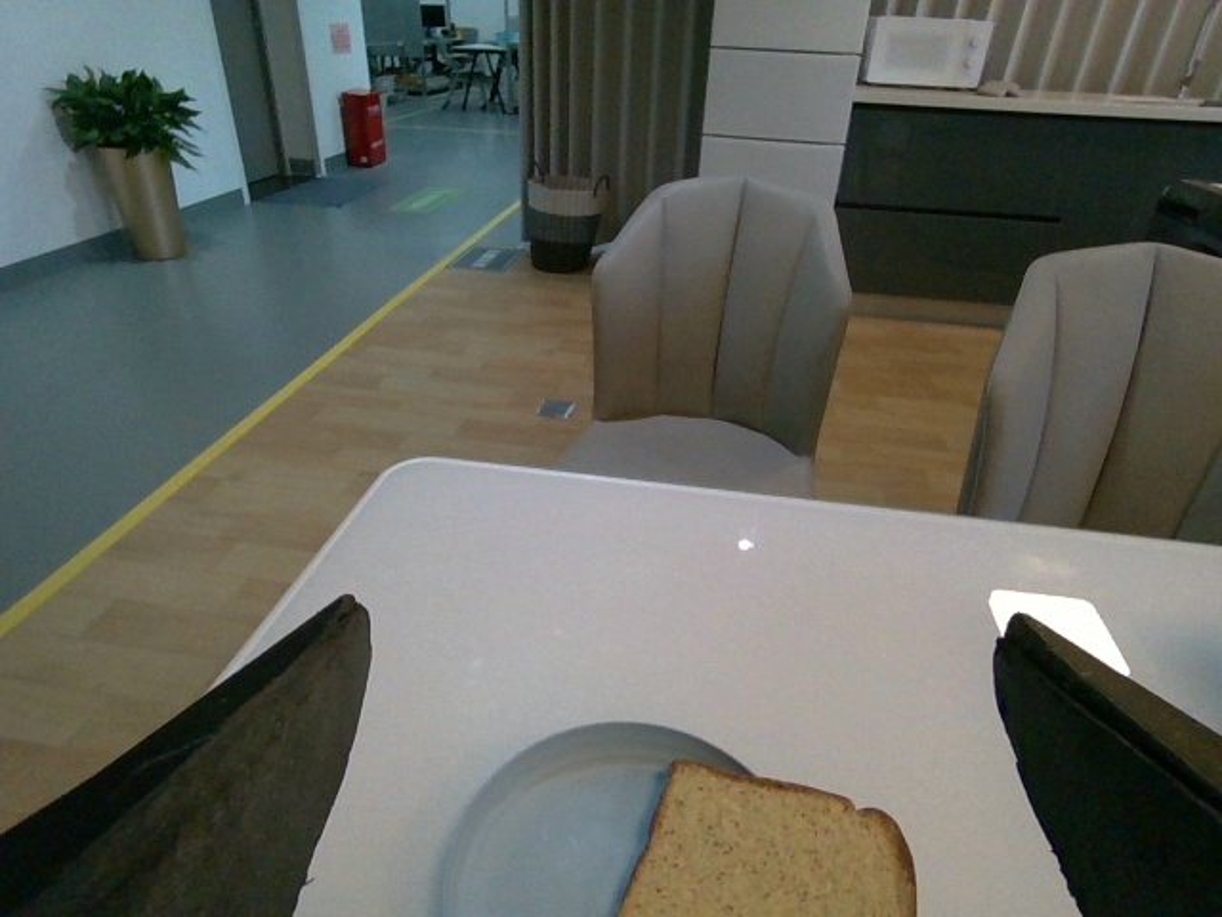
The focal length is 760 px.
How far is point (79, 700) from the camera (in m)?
1.43
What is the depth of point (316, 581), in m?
0.67
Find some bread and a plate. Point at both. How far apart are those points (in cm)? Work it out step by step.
Bread: at (739, 845), depth ≈ 40.7 cm
Plate: at (548, 841), depth ≈ 44.0 cm
Offset in the image plane ≈ 10.6 cm
Depth offset = 44.0 - 40.7 = 3.3 cm
Distance = sqrt(offset in the image plane^2 + depth offset^2) = sqrt(10.6^2 + 3.3^2) = 11.1 cm
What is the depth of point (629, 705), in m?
0.55
